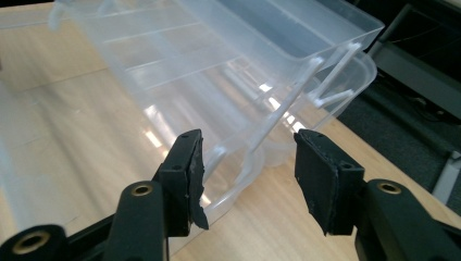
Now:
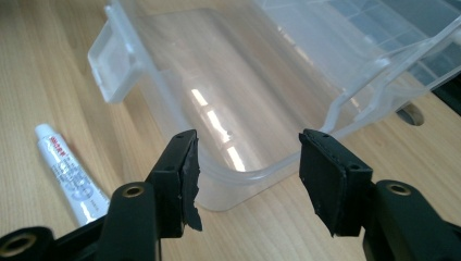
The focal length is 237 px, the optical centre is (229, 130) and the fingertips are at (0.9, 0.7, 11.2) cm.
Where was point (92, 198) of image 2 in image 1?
out of view
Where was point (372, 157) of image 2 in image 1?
[281, 197]
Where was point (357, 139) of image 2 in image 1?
[266, 181]
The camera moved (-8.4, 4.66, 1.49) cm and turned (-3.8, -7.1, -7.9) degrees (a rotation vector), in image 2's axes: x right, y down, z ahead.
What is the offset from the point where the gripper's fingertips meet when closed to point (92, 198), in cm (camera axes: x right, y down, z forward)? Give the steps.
In image 1: out of view, so can't triangulate
Depth ≈ 19.8 cm
Right of the camera = (x − centre x) × depth / focal length = (92 − 229) × 19.8 / 237 = -11.4 cm
Down from the camera = (y − centre y) × depth / focal length = (198 − 130) × 19.8 / 237 = 5.7 cm
From the fingertips = (right, down, depth) − fingertips = (-11.4, 5.7, 19.8) − (0.9, 0.7, 11.2) = (-12.3, 5.0, 8.6) cm
Between the fingers? no
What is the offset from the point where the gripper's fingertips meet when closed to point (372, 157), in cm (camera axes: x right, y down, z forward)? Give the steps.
In image 1: (281, 197)
Lens distortion: small
Corrected for the turn = (281, 197) rotated by (3.8, 7.1, 7.9) degrees = (303, 191)
Parallax in x = 303 − 372 = -69 px
Pixels from centre = 303 − 229 = 74 px
Depth = (focal length × move right − pixels from centre × move ahead) / parallax = (237 × (-8.4) − 74 × 1.49) / (-69) = (-1990.8 − 110.26) / (-69) = -2101.06 / (-69) = 30.5 cm
Right of the camera = (x − centre x) × depth / focal length = (372 − 229) × 30.5 / 237 = 18.4 cm
Down from the camera = (y − centre y) × depth / focal length = (157 − 130) × 30.5 / 237 = 3.5 cm
From the fingertips = (right, down, depth) − fingertips = (18.4, 3.5, 30.5) − (0.9, 0.7, 11.2) = (17.5, 2.8, 19.3) cm
Between the fingers? no
